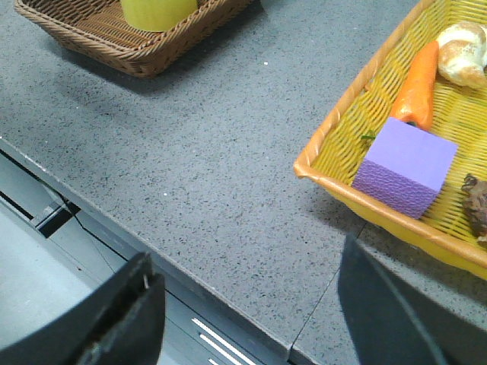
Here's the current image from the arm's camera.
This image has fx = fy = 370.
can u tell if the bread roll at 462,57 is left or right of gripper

right

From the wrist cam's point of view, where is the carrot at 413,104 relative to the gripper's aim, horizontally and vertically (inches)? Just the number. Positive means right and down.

+6.6, -0.1

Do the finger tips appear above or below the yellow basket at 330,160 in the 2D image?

Below

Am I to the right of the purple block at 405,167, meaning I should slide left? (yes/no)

No

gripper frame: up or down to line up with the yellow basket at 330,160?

down

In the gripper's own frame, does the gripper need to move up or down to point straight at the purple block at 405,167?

down

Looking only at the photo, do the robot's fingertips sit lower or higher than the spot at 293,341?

Higher

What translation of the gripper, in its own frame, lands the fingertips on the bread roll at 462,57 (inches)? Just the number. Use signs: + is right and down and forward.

+9.4, -1.8, +13.3

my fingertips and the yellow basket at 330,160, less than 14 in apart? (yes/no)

Yes

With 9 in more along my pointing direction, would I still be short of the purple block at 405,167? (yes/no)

No

